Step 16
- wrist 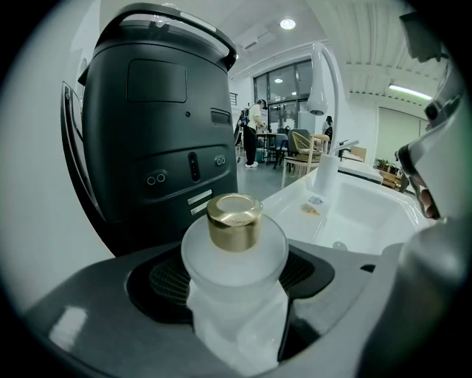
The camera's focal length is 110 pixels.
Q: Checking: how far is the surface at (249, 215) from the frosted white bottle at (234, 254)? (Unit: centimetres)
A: The real-world distance between the surface at (249, 215) and the frosted white bottle at (234, 254) is approximately 3.1 cm.
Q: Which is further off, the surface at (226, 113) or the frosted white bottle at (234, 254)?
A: Of the surface at (226, 113) and the frosted white bottle at (234, 254), the one with the larger depth is the surface at (226, 113).
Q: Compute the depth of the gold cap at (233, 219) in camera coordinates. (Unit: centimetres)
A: The depth of the gold cap at (233, 219) is 6.6 cm.
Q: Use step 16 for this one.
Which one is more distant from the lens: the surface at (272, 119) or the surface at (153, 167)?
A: When the surface at (272, 119) and the surface at (153, 167) are compared by camera distance, the farther is the surface at (272, 119).
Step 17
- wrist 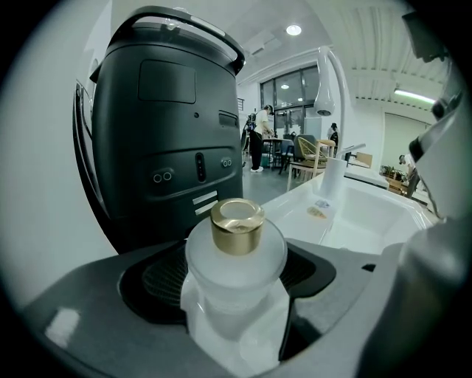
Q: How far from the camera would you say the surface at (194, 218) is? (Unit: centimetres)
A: The camera's distance to the surface at (194, 218) comes out to 34.8 cm.
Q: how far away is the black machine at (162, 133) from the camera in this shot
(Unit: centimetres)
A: Seen from the camera, the black machine at (162, 133) lies at a depth of 22.8 cm.
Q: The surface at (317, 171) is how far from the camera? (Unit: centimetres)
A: Seen from the camera, the surface at (317, 171) lies at a depth of 91.8 cm.
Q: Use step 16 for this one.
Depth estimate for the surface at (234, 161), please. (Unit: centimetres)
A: The surface at (234, 161) has a depth from the camera of 50.6 cm.
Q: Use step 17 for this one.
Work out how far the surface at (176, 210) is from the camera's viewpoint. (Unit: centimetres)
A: From the lens, the surface at (176, 210) is about 29.7 cm away.
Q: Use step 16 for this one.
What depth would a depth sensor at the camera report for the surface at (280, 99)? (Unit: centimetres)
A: The distance between the lens and the surface at (280, 99) is 394.4 cm.
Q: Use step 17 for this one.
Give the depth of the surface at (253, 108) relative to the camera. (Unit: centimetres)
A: The surface at (253, 108) appears at a camera distance of 500.5 cm.
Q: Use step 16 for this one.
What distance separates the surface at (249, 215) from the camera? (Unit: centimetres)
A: The camera's distance to the surface at (249, 215) comes out to 6.9 cm.
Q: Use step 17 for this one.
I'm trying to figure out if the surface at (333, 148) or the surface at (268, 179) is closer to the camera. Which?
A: Comparing the surface at (333, 148) and the surface at (268, 179), the smaller distance from the camera belongs to the surface at (333, 148).
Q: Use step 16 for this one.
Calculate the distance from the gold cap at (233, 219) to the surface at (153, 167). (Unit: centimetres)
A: A straight line from the gold cap at (233, 219) to the surface at (153, 167) would be 27.0 cm long.
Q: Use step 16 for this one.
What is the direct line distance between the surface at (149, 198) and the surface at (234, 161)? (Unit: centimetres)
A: The straight-line distance between the surface at (149, 198) and the surface at (234, 161) is 37.1 cm.
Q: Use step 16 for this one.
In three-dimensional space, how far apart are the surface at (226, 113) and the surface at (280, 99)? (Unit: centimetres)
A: A string stretched from the surface at (226, 113) to the surface at (280, 99) would measure 536.9 cm.
